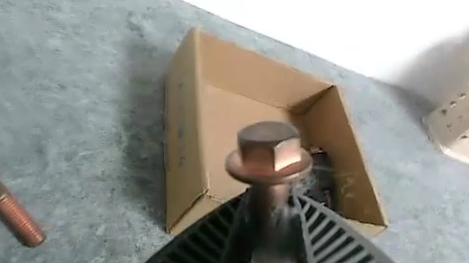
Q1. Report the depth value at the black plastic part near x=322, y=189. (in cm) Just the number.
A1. 37.4

